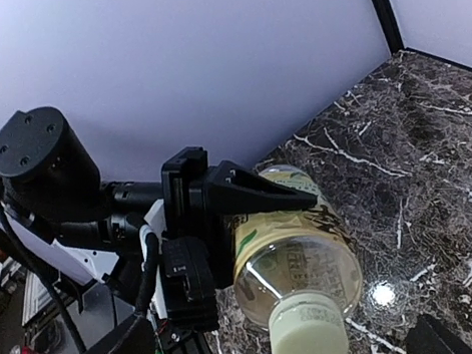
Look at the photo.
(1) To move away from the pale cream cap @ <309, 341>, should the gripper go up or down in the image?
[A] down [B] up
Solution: B
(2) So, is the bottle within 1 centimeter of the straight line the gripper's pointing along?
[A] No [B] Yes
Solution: A
